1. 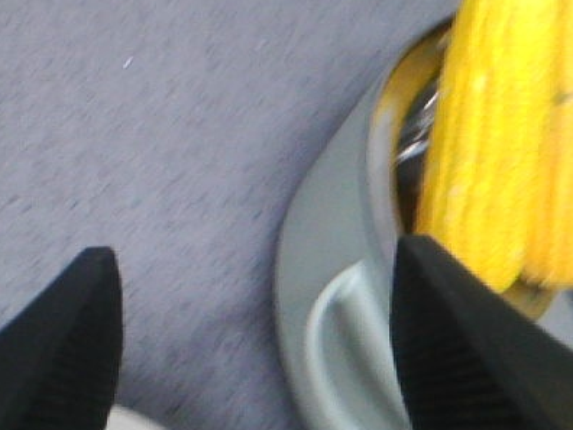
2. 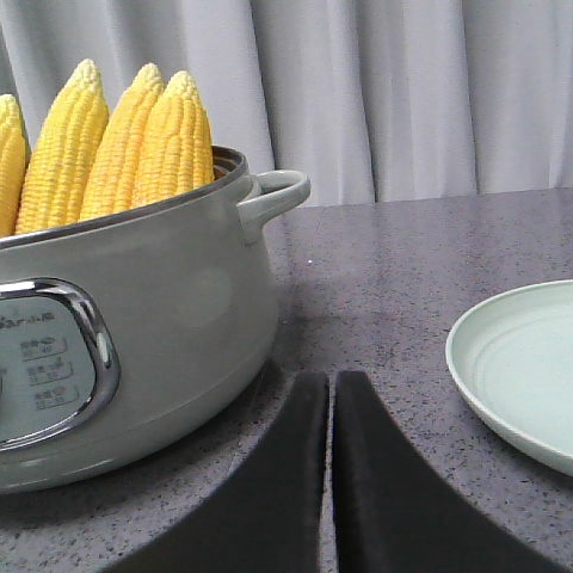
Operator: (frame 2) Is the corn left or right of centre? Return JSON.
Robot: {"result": "left"}
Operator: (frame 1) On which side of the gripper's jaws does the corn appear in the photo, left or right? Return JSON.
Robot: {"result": "right"}
